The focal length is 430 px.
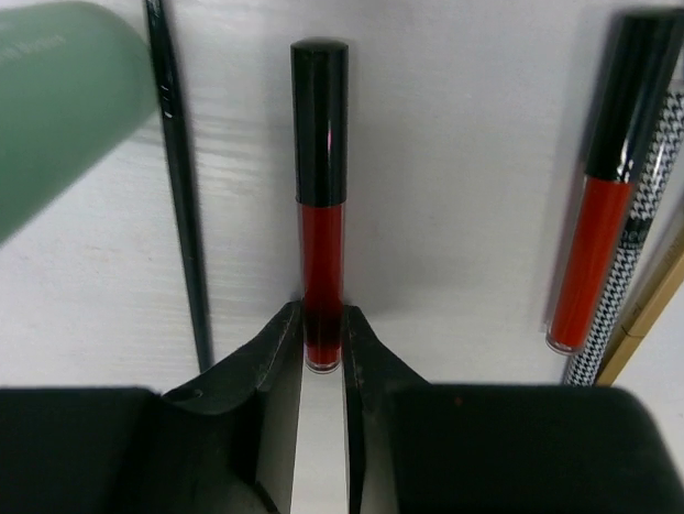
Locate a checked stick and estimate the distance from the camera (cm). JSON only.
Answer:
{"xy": [639, 239], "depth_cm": 12.6}

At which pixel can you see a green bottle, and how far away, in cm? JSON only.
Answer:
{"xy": [47, 102], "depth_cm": 7.2}

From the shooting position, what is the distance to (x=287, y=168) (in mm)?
119

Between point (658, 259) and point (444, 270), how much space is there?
68 mm

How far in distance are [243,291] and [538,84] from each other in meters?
0.10

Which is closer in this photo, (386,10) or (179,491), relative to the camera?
(179,491)

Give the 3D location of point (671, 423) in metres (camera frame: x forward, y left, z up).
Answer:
(0.189, -0.147, -0.074)

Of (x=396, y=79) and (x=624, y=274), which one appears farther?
(x=624, y=274)

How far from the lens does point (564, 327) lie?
0.14 metres

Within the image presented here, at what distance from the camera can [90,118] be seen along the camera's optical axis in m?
0.09

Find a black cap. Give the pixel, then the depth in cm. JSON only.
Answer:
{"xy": [320, 130], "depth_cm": 10.0}

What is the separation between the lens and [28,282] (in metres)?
0.14

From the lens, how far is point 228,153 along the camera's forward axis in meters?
0.12

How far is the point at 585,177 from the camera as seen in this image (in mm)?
117

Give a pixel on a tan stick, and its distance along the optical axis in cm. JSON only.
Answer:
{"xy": [658, 306], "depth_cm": 13.9}

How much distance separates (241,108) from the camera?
0.11m

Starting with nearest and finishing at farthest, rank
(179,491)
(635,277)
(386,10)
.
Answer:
1. (179,491)
2. (386,10)
3. (635,277)

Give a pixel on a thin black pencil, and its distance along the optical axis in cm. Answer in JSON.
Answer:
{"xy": [180, 190], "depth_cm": 12.0}

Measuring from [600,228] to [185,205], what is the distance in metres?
0.12

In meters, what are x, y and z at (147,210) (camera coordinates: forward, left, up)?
(0.125, 0.057, 0.013)

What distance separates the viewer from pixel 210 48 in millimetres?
102
